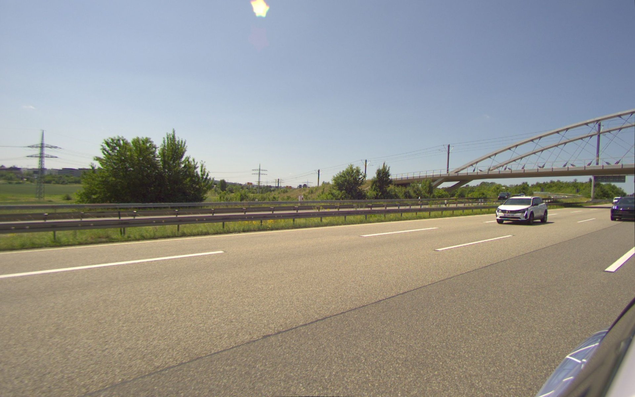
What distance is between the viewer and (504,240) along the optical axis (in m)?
11.4

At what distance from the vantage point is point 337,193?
45748 millimetres

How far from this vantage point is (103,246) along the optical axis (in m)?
10.2

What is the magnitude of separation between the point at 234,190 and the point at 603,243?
34483 millimetres

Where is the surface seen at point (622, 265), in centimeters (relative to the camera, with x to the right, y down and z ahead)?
(681, 150, 721)

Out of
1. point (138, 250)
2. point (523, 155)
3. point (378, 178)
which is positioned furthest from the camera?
point (523, 155)

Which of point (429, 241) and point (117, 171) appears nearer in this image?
point (429, 241)

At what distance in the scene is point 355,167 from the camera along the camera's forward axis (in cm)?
4862

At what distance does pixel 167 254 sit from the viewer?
8788 millimetres

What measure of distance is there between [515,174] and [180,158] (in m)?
63.8

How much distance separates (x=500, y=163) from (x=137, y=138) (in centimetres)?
7264

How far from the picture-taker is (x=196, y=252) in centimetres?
911

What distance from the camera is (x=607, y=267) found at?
6983 mm

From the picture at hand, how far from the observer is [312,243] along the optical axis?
10.9 meters

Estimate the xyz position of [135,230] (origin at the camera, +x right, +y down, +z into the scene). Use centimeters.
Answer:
(-696, 136, 1288)

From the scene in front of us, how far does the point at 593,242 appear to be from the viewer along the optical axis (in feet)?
35.5

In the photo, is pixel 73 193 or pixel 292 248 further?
pixel 73 193

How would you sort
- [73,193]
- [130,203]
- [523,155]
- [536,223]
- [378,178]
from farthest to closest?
[523,155] → [378,178] → [73,193] → [130,203] → [536,223]

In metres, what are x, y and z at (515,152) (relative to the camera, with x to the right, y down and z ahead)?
(38.25, -7.66, 62.01)

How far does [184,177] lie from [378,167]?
104ft

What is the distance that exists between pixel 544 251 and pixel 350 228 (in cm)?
860

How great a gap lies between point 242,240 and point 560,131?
6372cm

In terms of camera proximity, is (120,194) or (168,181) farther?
(168,181)
